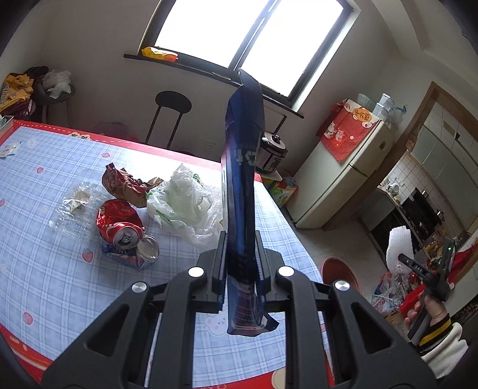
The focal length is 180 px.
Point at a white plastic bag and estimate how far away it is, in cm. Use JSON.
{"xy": [185, 203], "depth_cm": 31.1}
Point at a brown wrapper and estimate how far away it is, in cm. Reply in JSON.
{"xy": [125, 185], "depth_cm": 29.0}
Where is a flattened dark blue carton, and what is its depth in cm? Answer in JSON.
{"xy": [242, 185], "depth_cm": 8.2}
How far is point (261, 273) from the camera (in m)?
0.076
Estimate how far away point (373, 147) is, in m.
1.245
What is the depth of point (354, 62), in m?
1.206
